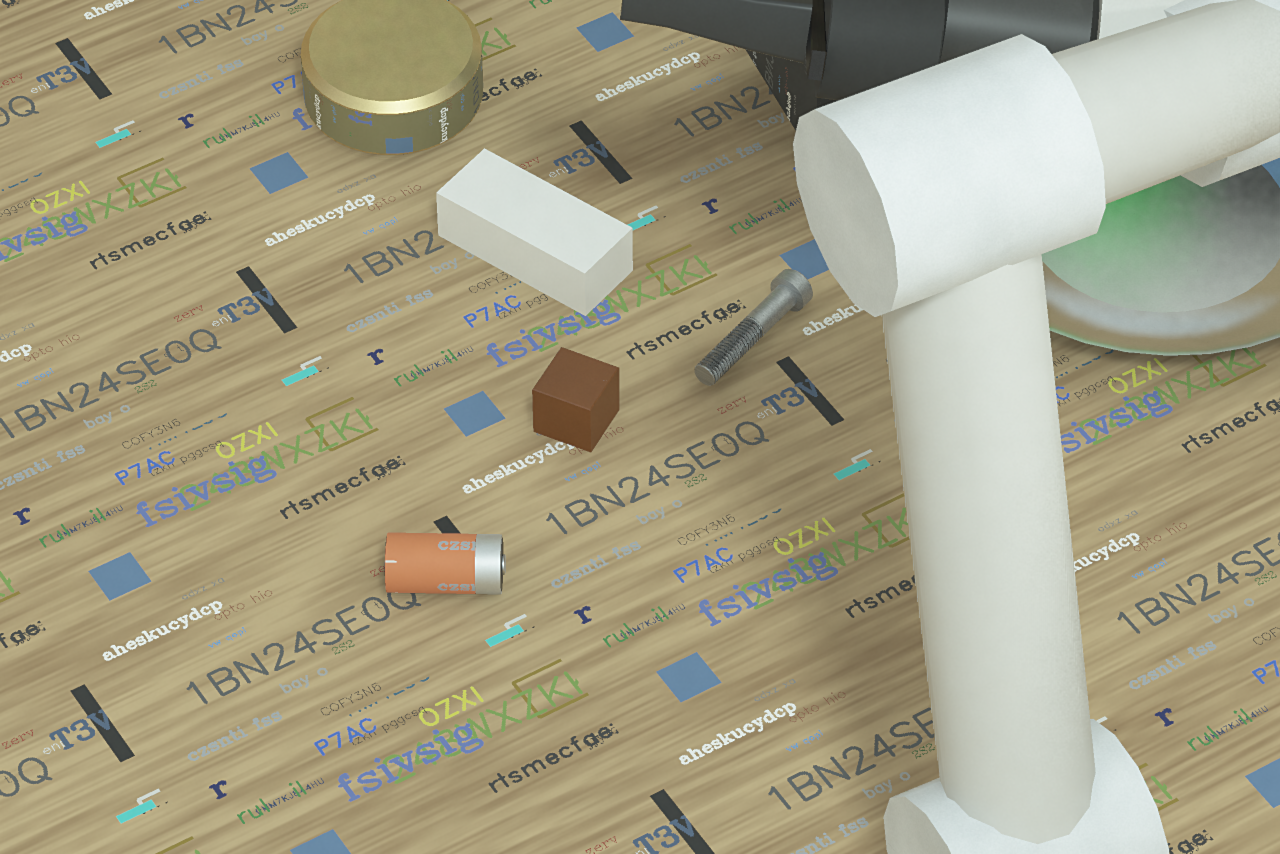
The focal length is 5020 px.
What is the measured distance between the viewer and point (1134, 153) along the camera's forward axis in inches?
70.43

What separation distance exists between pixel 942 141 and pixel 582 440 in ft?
1.864

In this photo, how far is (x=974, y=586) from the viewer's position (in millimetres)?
1780

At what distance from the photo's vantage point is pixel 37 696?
2.139 m

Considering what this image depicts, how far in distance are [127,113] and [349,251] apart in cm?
14.2

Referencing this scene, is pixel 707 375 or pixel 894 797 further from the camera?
pixel 707 375

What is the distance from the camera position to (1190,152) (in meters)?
1.842

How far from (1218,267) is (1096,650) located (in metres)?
0.234

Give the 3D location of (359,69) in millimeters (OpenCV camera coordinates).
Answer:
(-131, -167, 2345)

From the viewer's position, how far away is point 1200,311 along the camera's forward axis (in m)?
2.280

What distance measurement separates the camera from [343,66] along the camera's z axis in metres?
2.346

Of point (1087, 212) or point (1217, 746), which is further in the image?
point (1217, 746)

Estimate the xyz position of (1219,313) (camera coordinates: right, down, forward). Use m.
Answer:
(0.263, -0.051, 2.277)

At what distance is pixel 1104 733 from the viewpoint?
1872mm

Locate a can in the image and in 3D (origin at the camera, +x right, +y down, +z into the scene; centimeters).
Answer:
(392, 74), at (-11.5, -16.4, 234.2)

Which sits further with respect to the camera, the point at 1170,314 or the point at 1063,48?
the point at 1170,314

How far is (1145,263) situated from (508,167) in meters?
0.296

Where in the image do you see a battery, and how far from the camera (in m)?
[444,563], 2.158 m

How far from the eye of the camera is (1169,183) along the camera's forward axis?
91.98 inches
